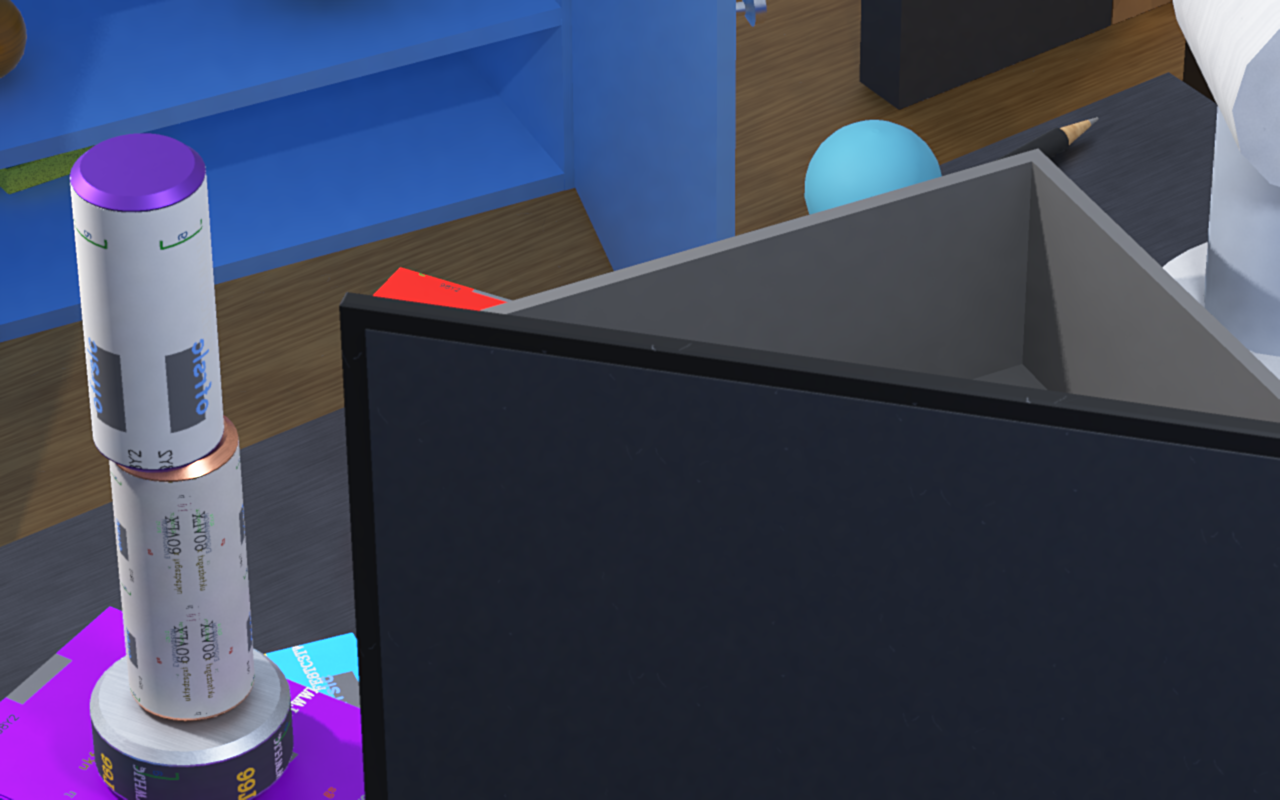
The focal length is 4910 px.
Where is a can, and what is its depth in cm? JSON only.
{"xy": [185, 584], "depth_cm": 201.9}
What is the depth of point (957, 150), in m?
4.138
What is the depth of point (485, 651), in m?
1.704
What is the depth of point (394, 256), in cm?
401.6
